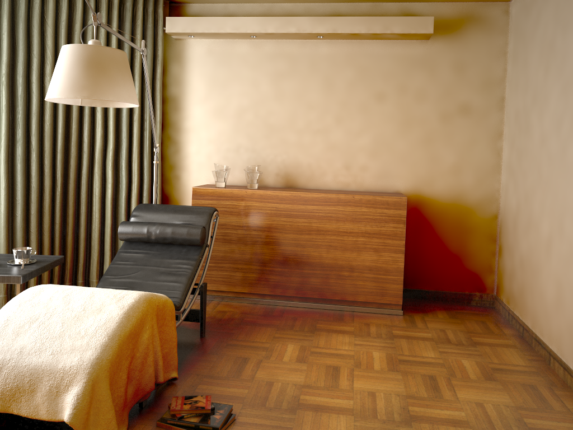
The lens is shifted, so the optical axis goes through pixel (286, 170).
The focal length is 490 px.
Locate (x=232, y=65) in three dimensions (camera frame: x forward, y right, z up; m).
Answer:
(4.31, -0.47, 0.91)

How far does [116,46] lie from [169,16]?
66 centimetres

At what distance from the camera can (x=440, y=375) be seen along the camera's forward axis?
8.91 ft

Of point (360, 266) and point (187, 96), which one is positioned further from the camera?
point (187, 96)

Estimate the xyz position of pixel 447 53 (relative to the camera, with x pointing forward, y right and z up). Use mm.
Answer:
(4054, 1324, 959)

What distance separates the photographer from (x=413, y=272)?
4.14 metres

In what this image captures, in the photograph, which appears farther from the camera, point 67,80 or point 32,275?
point 32,275

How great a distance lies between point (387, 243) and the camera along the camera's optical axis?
3.73 m

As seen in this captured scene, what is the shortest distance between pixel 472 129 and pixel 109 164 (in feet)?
9.69

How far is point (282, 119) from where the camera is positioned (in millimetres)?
4258

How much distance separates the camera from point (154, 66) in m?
4.18

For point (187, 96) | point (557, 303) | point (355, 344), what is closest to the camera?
point (557, 303)

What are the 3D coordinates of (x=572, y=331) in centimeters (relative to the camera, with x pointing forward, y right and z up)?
(265, 153, -86)

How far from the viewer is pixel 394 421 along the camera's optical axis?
2.23m

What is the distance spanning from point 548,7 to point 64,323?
3298 millimetres

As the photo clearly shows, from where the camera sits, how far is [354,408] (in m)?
2.33

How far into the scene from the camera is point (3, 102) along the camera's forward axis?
3.46m

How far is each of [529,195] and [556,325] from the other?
905 millimetres

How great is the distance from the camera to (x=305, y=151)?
4.24m

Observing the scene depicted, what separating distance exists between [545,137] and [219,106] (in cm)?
256

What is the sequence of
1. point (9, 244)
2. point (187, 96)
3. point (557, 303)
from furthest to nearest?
point (187, 96), point (9, 244), point (557, 303)

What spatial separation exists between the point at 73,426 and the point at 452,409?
1.68 meters

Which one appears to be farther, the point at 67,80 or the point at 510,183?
the point at 510,183
